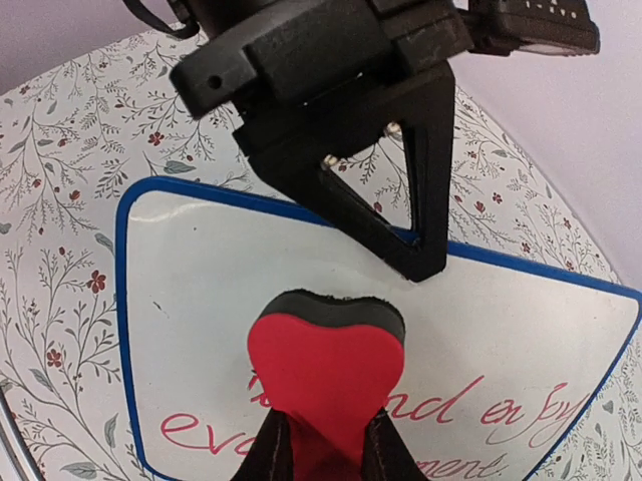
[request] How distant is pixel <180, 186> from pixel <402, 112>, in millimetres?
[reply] Straight line: 84 millimetres.
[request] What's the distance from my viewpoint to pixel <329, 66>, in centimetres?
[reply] 7 centimetres.
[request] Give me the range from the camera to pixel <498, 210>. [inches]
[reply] It's about 15 inches away.
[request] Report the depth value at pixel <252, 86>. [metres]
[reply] Close to 0.07 metres.
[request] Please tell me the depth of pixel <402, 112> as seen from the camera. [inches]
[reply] Looks like 4 inches.
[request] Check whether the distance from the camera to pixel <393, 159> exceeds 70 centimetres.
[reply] no
